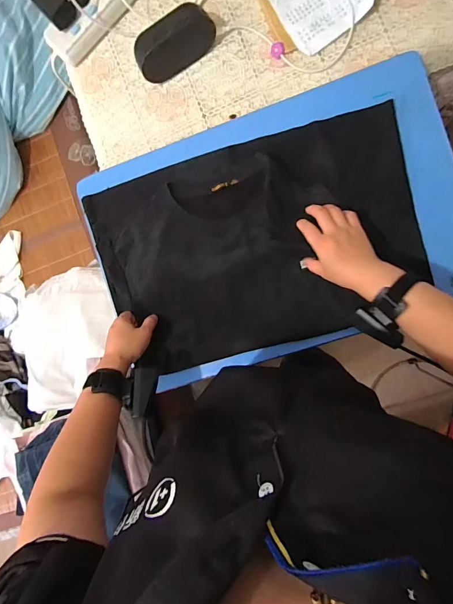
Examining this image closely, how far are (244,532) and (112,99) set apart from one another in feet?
2.28

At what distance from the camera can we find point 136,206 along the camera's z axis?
0.59 m

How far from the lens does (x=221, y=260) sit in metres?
0.58

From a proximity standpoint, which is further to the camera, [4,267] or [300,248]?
[4,267]

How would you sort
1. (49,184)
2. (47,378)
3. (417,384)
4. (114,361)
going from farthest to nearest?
(417,384)
(49,184)
(47,378)
(114,361)

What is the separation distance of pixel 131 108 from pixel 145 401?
510 mm

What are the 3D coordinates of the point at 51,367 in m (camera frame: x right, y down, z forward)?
(-0.390, 0.147, 0.781)

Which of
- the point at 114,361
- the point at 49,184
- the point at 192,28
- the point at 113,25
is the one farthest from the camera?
the point at 49,184

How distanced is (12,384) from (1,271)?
0.33 m

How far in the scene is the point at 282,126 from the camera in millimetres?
559

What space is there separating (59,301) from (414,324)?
71.2 centimetres

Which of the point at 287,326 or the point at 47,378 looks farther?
the point at 47,378

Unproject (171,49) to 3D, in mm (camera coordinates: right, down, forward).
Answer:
(-89, -409, 563)

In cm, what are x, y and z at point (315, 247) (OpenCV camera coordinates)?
(12.4, -7.6, 48.8)

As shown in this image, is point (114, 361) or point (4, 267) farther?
point (4, 267)

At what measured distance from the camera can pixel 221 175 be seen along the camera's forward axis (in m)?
0.57

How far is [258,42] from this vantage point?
59.2cm

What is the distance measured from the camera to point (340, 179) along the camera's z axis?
557 millimetres

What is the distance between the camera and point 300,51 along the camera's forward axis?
580 mm

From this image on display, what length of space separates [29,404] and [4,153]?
668 millimetres

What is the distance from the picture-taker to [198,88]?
1.993ft

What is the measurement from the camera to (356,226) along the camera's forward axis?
0.49 metres

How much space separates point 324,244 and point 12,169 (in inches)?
36.29
